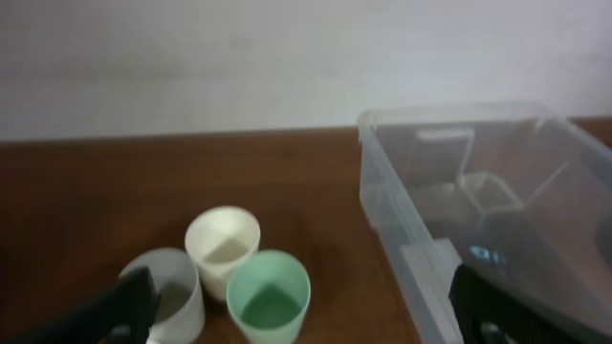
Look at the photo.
How much further along its pointing direction must the tool tip go to reach the level of the white cup at column 222, row 237? -> 0.225 metres
What vertical offset, in the gripper frame, lies between the green cup at column 269, row 287 and the gripper's approach axis? -> 0.190 metres down
how far till the fingertips are even with the green cup at column 269, row 287 -> 0.179 metres
Relative to the gripper, how far over to the left or right is the green cup at column 269, row 287? -> 0.040 metres left
You're trying to reach the white cup at column 222, row 237. Move left or right? -> Left
